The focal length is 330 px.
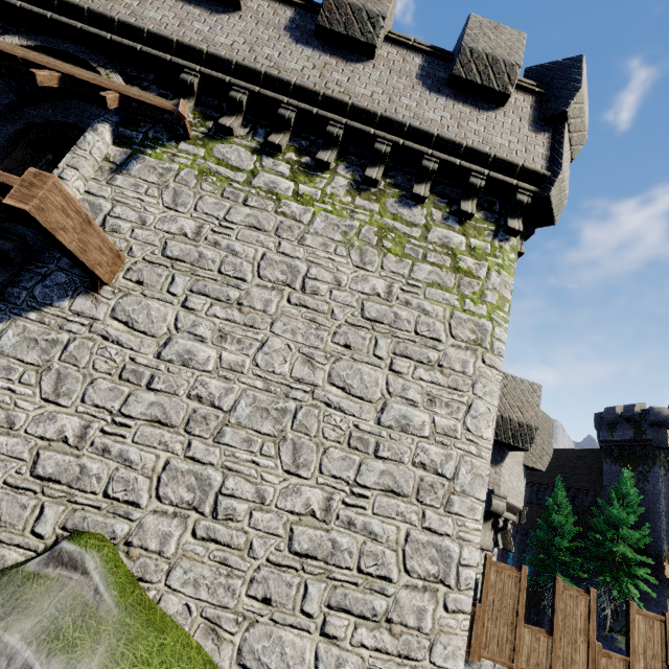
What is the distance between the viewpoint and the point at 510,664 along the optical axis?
7.84 m

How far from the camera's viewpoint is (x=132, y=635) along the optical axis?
11.8 feet

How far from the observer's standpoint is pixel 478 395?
555cm

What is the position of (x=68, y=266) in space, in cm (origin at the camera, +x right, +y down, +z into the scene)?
(-423, -109, 532)

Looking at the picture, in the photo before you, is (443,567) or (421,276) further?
(421,276)

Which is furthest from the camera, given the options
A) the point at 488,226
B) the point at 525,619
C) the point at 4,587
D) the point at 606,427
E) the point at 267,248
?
the point at 606,427

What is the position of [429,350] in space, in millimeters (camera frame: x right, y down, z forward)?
(1612, 276, 5699)

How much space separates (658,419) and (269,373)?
1658 inches

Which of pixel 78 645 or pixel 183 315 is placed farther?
pixel 183 315

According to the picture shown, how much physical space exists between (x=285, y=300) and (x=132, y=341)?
2418 millimetres

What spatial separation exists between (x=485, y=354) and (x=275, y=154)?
5.52 metres

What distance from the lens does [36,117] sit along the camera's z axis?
7371 millimetres

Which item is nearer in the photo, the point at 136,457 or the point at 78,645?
the point at 78,645

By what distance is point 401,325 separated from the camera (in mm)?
5781

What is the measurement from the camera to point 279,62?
6.80 metres

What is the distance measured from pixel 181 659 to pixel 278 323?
4270 millimetres

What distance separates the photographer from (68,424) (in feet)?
15.1

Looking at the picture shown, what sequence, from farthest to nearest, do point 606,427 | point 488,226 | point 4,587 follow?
point 606,427, point 488,226, point 4,587

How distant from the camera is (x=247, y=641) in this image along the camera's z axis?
13.5 feet

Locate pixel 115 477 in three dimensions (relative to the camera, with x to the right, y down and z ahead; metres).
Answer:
(-2.93, 1.91, 4.48)

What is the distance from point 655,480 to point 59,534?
44.1 m

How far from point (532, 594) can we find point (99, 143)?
4652cm

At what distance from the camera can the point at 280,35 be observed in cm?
707
